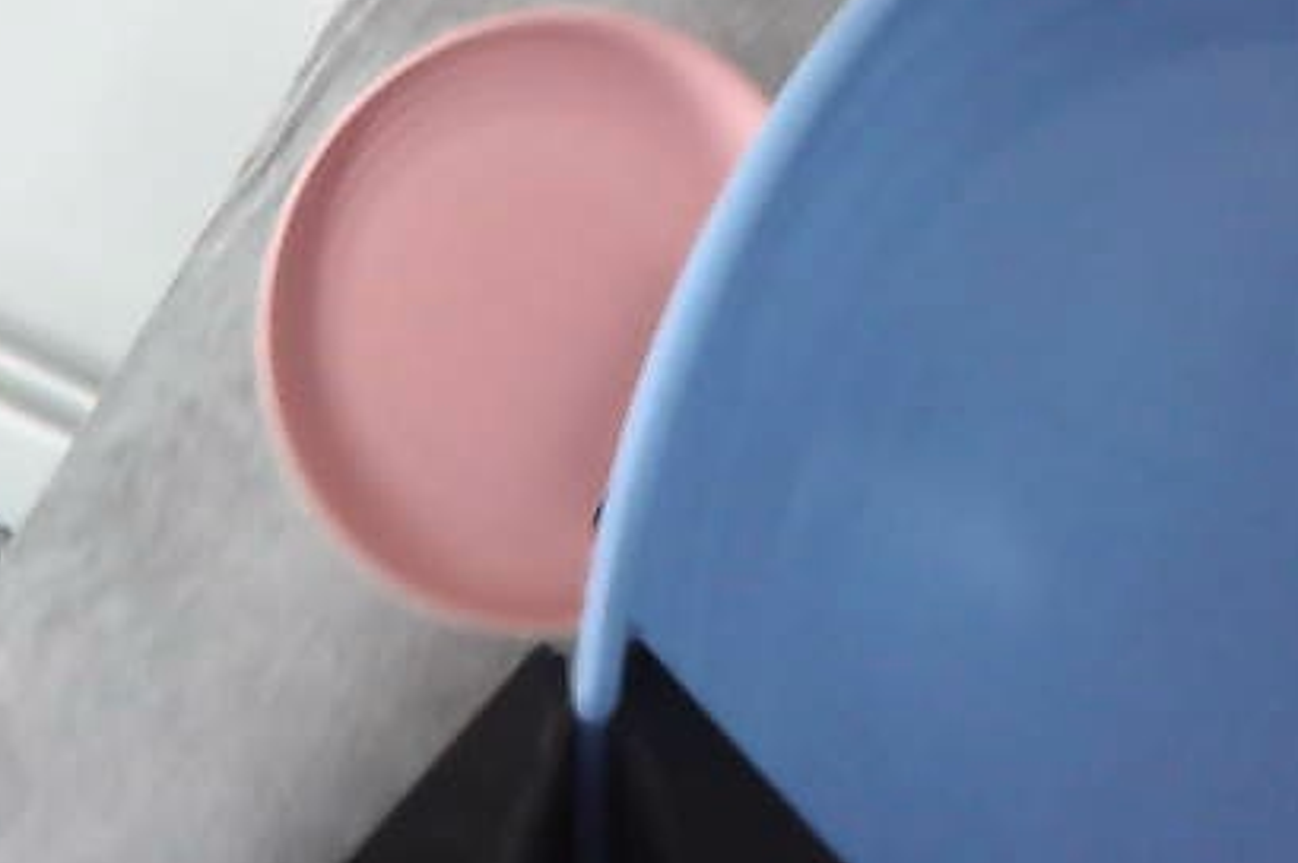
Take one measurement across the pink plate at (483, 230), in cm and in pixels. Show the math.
Real size: about 18.1 cm
Opposite edges: (374, 565), (578, 12)
Apparent size = sqrt((578 - 374)^2 + (565 - 12)^2) = 589 px
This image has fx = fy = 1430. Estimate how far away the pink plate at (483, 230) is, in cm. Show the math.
Distance = focal length * real size / apparent size = 1430 * 18.1 / 589 = 43.9 cm
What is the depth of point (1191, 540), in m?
0.18
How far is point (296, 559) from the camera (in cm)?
67.4
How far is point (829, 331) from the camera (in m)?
0.16
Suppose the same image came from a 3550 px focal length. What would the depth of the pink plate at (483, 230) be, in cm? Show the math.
Distance = focal length * real size / apparent size = 3550 * 18.1 / 589 = 109.1 cm
